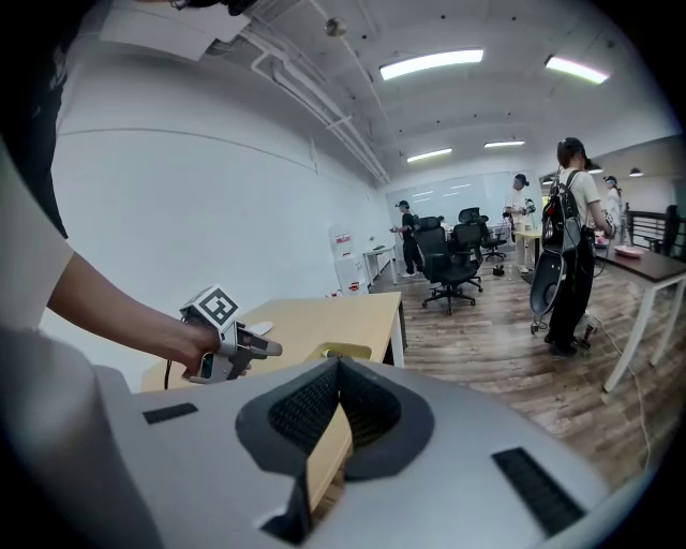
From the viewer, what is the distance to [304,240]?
165.6 centimetres

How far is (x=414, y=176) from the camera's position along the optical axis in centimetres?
408.5

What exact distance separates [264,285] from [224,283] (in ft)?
1.026

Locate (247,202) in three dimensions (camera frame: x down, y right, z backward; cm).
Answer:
(-57.1, -73.3, -107.6)

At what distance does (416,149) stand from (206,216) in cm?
512.0

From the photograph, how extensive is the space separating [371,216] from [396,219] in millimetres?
1162

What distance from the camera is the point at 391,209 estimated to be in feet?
15.275

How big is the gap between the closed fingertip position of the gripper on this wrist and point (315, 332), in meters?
0.515

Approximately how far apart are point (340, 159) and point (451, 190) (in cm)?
332.4

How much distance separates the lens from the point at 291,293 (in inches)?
55.66

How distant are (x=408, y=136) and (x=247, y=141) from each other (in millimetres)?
4317

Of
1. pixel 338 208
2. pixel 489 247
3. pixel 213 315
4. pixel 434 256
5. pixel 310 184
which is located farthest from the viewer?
pixel 489 247

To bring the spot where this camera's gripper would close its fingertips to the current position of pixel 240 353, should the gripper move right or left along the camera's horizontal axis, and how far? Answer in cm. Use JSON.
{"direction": "left", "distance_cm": 16.0}

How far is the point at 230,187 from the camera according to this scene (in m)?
0.951

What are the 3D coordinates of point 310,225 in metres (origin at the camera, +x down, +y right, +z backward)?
(-0.568, -0.360, -1.752)

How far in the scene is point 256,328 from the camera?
28.02 inches

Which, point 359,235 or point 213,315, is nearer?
point 213,315

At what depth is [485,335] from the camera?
3.669ft

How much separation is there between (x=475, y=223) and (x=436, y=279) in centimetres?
89.4

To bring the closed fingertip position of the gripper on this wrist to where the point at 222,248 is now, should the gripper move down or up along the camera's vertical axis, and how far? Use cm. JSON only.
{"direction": "up", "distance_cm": 23.5}

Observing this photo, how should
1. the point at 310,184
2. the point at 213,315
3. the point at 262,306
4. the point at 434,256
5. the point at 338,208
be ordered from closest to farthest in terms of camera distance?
the point at 213,315 < the point at 262,306 < the point at 434,256 < the point at 310,184 < the point at 338,208

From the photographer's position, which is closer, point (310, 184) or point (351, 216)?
point (310, 184)

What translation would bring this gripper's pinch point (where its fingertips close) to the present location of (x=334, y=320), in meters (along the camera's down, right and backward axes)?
(0.128, -0.024, -0.548)

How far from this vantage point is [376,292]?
2.833 meters

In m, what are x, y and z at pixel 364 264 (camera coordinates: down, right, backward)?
(-0.223, 0.422, -2.998)

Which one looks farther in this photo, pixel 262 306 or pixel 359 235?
pixel 359 235

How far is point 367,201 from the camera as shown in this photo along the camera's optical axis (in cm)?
380.7
